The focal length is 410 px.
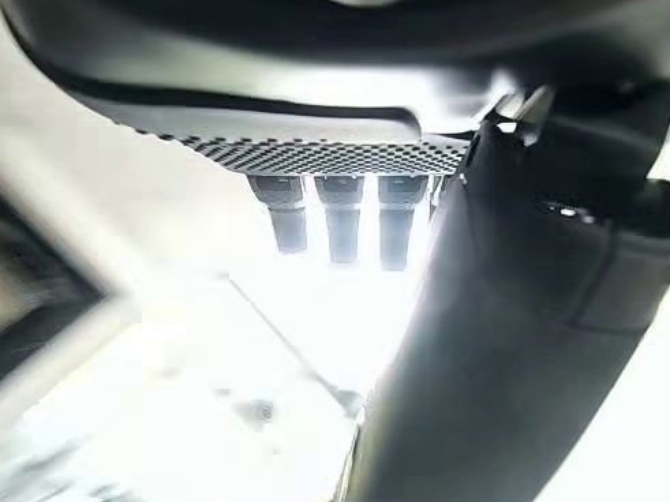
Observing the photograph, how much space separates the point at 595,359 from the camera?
5.8 cm

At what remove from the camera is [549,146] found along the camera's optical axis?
5.3 centimetres

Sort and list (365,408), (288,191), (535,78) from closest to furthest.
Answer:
(535,78) < (365,408) < (288,191)

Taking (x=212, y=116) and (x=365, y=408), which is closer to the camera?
(x=212, y=116)

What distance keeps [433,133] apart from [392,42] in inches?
0.78

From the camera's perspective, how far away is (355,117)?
0.202 ft

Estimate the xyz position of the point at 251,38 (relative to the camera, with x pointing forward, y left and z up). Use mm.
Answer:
(50, 10, 25)

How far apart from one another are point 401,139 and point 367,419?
5.8 centimetres

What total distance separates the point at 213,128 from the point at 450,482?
7.4 centimetres

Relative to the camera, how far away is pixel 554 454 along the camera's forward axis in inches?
2.60

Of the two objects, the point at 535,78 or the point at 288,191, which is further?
the point at 288,191

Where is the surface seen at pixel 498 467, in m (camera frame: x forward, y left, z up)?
(0.069, -0.028, -0.037)

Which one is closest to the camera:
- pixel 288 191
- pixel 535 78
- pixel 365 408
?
pixel 535 78

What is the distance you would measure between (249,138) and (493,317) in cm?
5.1

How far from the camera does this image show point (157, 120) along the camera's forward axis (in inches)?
2.68

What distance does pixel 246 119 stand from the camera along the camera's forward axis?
0.212 feet

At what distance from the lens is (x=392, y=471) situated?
80 millimetres

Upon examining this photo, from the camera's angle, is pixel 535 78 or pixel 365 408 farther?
pixel 365 408

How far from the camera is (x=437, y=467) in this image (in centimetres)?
7.4

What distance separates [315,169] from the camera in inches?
3.94

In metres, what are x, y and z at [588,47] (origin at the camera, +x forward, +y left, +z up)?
(0.044, -0.029, 0.023)
